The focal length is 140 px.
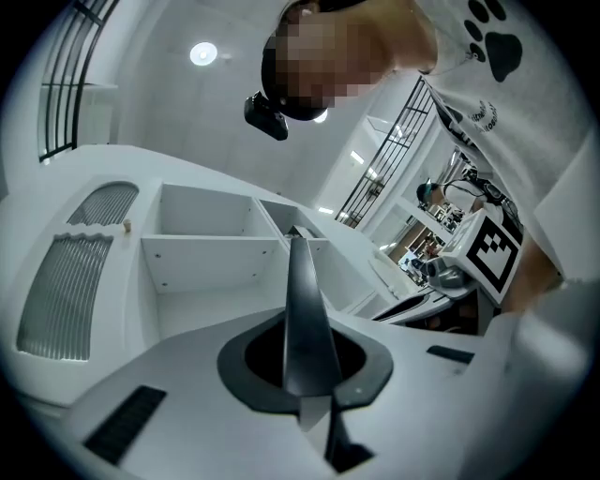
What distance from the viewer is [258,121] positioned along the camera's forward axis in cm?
19.9

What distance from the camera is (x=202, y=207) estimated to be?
543 mm

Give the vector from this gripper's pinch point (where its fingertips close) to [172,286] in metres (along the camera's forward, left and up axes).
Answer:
(0.235, 0.415, -0.098)

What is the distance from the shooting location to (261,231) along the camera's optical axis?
1.856 ft

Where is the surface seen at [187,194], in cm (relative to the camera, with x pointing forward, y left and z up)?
(47.2, 46.2, 18.1)

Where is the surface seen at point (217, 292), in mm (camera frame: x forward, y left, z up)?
(457, 301, -198)

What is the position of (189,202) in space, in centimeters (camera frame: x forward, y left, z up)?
(49.8, 46.5, 15.2)

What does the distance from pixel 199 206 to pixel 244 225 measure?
238 millimetres

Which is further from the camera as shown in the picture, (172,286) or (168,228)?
(168,228)

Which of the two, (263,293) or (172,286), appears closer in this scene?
(172,286)

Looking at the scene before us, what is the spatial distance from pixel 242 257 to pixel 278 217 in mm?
426

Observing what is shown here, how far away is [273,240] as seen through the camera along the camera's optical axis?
0.473m

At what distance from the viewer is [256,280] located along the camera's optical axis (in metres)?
0.575

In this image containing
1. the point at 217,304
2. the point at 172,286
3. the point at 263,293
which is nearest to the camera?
the point at 172,286

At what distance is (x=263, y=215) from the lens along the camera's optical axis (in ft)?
1.853

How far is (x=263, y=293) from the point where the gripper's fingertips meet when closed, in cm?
49.7

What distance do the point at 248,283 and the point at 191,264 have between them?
0.841 feet

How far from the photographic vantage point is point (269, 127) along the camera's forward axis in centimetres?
21.4

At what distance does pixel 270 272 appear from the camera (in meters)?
0.518

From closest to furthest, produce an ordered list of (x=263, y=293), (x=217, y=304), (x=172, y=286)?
(x=172, y=286)
(x=217, y=304)
(x=263, y=293)

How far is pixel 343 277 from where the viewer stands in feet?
2.005

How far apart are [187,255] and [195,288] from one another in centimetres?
16.7

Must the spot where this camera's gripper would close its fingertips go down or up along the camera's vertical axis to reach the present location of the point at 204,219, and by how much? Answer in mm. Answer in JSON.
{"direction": "up", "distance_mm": 142}

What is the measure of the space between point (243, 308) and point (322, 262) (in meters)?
0.417

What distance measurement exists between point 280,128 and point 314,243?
47.1 cm
